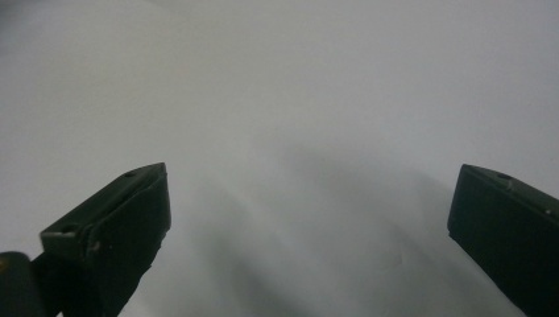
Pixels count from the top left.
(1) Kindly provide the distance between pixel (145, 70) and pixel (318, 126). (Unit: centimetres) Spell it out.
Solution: Fourteen centimetres
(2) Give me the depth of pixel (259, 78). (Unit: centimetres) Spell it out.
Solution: Eighteen centimetres
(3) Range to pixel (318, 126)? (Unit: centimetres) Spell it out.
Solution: Fifteen centimetres
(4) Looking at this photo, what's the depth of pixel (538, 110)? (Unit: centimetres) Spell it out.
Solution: Fourteen centimetres
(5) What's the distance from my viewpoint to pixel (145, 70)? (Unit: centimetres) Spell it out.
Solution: Twenty-one centimetres
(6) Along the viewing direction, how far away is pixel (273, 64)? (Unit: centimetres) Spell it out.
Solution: Nineteen centimetres
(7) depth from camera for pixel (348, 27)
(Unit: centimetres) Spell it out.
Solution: Twenty centimetres
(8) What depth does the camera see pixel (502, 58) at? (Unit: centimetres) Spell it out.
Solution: Sixteen centimetres
